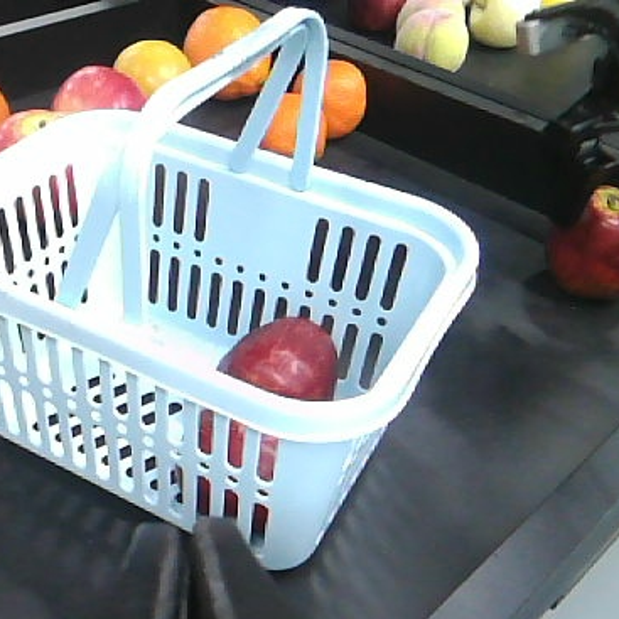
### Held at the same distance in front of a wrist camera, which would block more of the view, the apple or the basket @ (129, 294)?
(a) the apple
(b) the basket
(b)

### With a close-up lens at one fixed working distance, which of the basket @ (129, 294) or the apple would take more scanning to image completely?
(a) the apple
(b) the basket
(b)

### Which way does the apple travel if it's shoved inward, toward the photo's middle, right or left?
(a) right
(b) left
(b)

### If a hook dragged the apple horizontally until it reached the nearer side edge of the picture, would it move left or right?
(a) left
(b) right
(b)

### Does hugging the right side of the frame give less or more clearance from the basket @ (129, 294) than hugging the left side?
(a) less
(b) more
(b)

